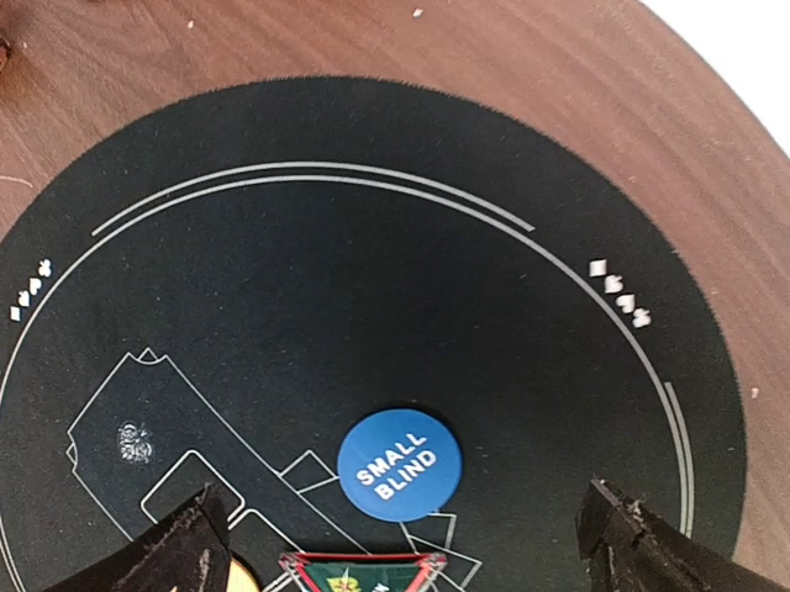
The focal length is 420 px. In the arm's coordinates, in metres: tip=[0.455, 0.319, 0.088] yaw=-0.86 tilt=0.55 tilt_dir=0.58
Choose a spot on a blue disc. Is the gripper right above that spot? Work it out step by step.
Blue disc: at (399, 459)
Where the gripper would land: (394, 453)
Gap right in the image ~ 0.001 m
Gap up in the image ~ -0.002 m
Image right, in the arm's axes = (cos(yaw), sin(yaw)) = (cos(-0.86), sin(-0.86)) = (0.652, -0.758)
Image up, in the arm's axes = (-sin(yaw), cos(yaw)) = (0.758, 0.652)
Move = gap right * image right + gap up * image up = 0.001 * (0.652, -0.758) + (-0.002) * (0.758, 0.652) = (-0.001, -0.002) m
Goal = tip + move = (0.455, 0.319) + (-0.001, -0.002) = (0.454, 0.317) m
Length of the move = sqrt((-0.001)**2 + (-0.002)**2) = 0.002 m
Lined up (within 0.02 m)? 0.002 < 0.02, so yes
